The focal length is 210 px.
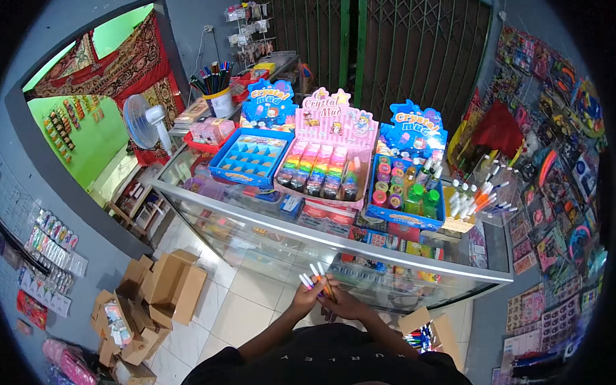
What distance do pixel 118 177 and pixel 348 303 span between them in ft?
6.563

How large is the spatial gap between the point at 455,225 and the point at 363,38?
2078 millimetres

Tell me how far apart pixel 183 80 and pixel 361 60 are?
1866 mm

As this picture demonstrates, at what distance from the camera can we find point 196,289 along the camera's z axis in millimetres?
1132

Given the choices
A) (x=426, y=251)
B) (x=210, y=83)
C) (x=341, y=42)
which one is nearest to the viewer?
(x=426, y=251)

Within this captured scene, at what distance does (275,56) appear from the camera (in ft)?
5.183

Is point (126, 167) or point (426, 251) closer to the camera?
point (426, 251)

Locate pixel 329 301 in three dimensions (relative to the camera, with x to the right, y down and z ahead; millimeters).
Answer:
(59, 280, 477)

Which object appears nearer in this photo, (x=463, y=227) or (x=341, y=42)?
(x=463, y=227)

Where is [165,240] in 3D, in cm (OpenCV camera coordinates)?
(-138.8, 46.3, 162.6)

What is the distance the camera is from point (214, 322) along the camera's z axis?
124.1 centimetres

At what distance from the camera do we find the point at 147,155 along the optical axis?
1.401 meters

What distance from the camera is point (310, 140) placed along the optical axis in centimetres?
71.4

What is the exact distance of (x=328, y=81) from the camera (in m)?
2.251

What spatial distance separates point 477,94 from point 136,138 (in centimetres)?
307.9

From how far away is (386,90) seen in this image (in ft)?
6.894

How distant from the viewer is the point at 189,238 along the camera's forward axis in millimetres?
1681

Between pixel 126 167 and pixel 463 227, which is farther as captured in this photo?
pixel 126 167

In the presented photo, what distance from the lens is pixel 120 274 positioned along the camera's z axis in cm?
107.9

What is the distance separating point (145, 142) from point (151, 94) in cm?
50.0

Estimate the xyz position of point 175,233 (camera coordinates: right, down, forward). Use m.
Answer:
(-1.275, 0.393, 1.651)

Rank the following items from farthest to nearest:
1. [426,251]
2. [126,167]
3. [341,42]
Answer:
[341,42]
[126,167]
[426,251]

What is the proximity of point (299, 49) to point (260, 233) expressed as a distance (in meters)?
2.224
